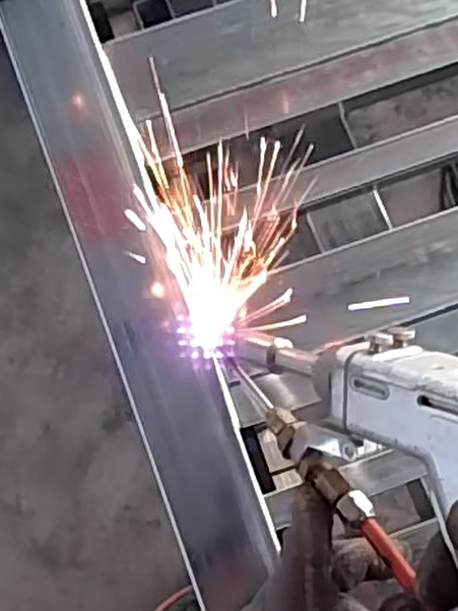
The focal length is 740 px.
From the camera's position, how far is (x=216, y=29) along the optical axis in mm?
478

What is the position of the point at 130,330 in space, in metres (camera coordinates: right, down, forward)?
(-0.053, 0.016, 0.404)

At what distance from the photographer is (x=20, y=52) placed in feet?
1.480

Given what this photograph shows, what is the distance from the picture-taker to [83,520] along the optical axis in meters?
1.212

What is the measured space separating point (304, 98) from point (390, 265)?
113 mm

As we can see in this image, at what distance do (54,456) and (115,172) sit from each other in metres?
0.912

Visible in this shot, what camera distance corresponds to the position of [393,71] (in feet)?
1.533

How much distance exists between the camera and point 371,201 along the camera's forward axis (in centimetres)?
51.6

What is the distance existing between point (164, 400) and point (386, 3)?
0.273 m

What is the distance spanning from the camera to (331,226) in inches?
20.10

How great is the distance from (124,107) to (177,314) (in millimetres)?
126

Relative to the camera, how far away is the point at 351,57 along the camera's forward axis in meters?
0.468

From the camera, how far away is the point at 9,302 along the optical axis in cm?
131.2

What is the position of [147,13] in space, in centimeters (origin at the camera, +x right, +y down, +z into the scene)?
(-4.9, -17.0, 48.2)

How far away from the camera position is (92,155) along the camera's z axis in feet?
1.422

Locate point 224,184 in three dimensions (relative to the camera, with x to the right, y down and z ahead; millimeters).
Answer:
(-2, -65, 433)

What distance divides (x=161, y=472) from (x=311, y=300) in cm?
12.8
